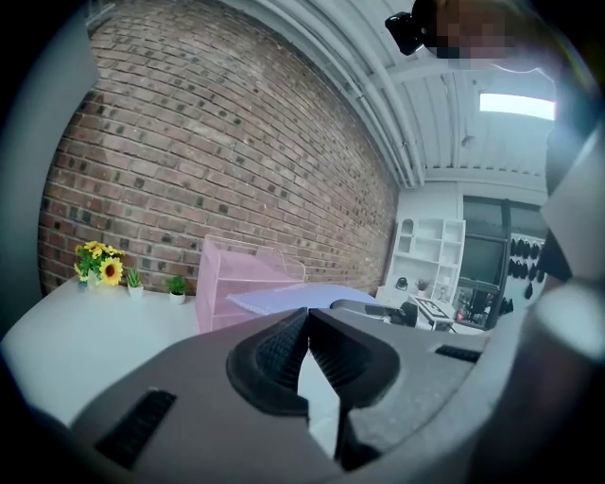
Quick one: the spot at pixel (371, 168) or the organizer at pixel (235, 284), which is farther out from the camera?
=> The spot at pixel (371, 168) lies farther out.
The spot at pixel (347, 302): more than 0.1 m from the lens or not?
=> Yes
